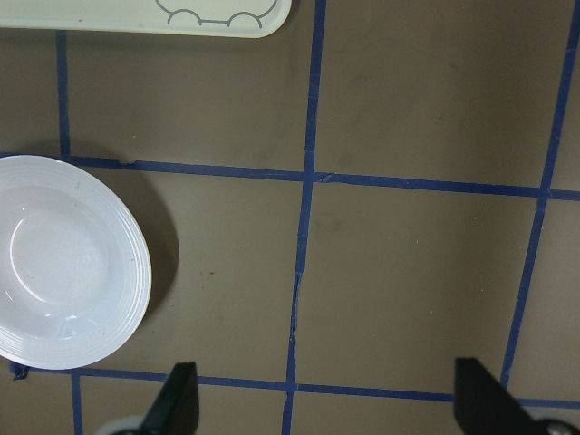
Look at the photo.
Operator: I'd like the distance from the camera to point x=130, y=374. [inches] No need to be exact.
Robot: 19 in
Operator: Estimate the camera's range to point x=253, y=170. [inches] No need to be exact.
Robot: 17 in
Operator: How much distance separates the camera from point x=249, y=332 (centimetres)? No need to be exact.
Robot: 47 cm
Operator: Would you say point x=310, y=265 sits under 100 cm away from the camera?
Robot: yes
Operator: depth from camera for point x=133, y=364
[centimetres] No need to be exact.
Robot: 48 cm
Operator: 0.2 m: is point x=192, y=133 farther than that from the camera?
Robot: yes
